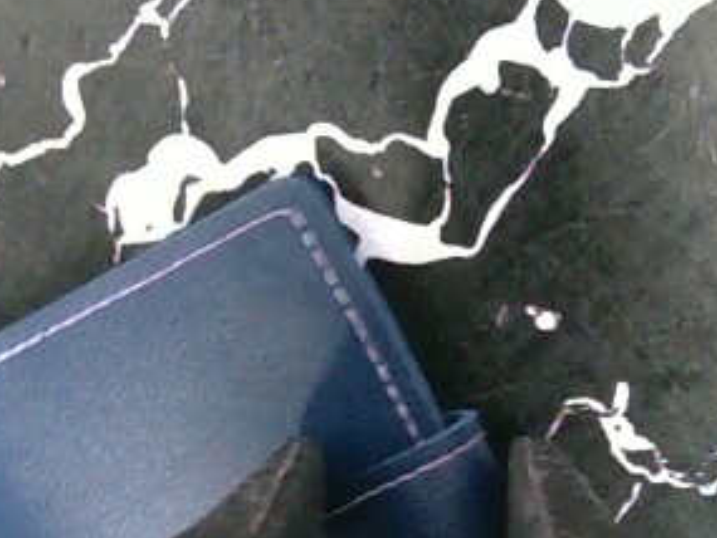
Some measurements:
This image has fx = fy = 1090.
Operator: Tell me if the point at <116, 453> is farther away than the point at <625, 36>.
Robot: Yes.
Operator: Tell me the distance from the camera to the point at <330, 453>. Use centimeters. Just the number.
Robot: 15.1
Operator: I need the actual distance from the point at <179, 328> to the point at <519, 343>, not the on-screen one. Use centimeters. Just the number.
Robot: 4.7
Operator: Distance of the point at <519, 343> from camera < 30cm?
Robot: Yes.
Operator: What is the true 3D distance from the point at <330, 453> to the point at <625, 36>, in centimeters? Just the number.
Robot: 6.8
